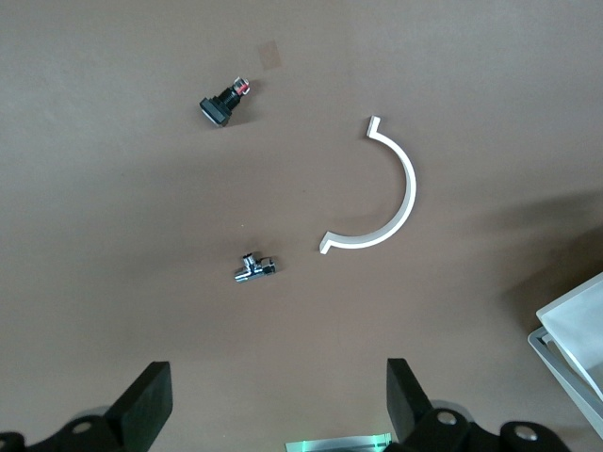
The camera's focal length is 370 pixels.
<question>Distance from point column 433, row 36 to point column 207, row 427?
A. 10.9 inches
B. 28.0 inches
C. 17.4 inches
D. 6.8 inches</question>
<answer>B</answer>
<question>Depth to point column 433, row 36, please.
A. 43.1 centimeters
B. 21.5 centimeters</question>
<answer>A</answer>
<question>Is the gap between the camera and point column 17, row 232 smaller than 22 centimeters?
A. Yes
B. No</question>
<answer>B</answer>
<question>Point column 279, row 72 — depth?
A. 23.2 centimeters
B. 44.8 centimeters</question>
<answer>B</answer>
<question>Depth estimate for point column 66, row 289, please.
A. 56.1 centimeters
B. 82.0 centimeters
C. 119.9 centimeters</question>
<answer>A</answer>
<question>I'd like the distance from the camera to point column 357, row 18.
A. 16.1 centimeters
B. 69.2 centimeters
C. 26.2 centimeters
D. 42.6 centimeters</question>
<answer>D</answer>
